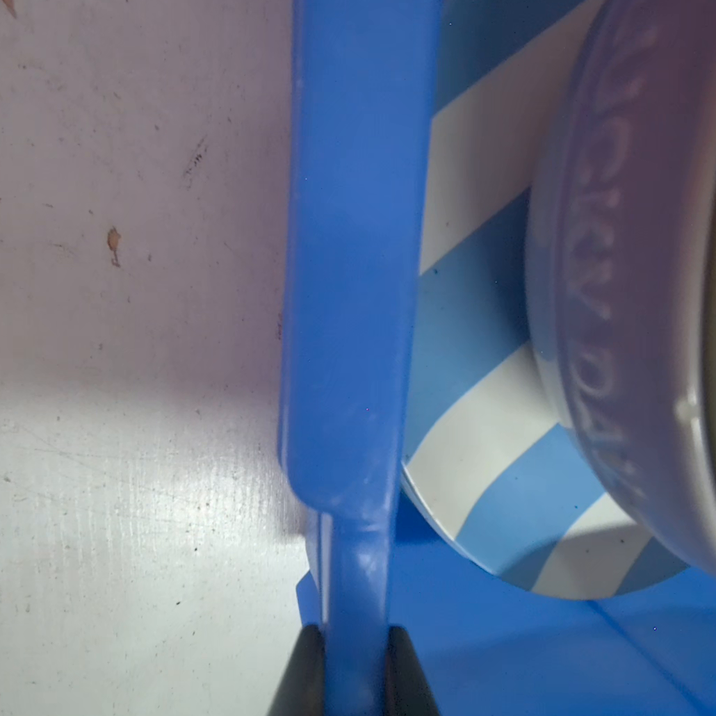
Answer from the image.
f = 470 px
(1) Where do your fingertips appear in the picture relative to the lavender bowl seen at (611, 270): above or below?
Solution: below
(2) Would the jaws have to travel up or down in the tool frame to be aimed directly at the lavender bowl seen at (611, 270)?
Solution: up
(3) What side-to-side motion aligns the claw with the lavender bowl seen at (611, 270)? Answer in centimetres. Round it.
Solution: 4 cm to the right
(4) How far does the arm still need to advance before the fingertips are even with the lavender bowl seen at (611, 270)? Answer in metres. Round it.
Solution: 0.01 m
